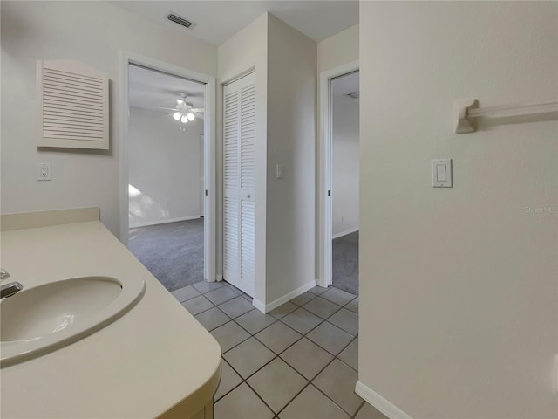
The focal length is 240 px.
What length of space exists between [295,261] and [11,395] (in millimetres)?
2058

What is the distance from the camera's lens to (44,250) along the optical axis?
43.9 inches

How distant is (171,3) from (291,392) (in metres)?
2.76

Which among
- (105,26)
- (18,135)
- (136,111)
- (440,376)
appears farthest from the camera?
(136,111)

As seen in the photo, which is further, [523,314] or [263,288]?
[263,288]

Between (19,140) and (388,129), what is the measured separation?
2.21 meters

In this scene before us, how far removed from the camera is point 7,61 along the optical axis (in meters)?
1.51

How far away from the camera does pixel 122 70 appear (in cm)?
191

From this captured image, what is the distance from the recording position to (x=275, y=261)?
2164 millimetres

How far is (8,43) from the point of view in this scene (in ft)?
4.96

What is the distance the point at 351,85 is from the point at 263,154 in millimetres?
2472

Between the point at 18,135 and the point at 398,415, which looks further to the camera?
the point at 18,135

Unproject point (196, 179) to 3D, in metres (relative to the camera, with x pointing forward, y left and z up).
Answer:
(6.25, 2.11, 0.77)

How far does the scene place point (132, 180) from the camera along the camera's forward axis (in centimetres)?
521

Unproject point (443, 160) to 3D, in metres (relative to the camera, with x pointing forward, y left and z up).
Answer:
(0.98, -0.66, 0.20)

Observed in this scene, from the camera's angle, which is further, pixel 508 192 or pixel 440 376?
pixel 440 376

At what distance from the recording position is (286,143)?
2.17m

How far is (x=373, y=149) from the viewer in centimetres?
119

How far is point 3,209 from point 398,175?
231 centimetres

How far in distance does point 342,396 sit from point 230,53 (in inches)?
111

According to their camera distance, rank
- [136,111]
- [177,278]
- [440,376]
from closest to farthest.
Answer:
[440,376]
[177,278]
[136,111]

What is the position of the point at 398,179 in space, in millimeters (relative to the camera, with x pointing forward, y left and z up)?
(1113, -543, 137)

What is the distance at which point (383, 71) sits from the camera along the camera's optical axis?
1.14 meters
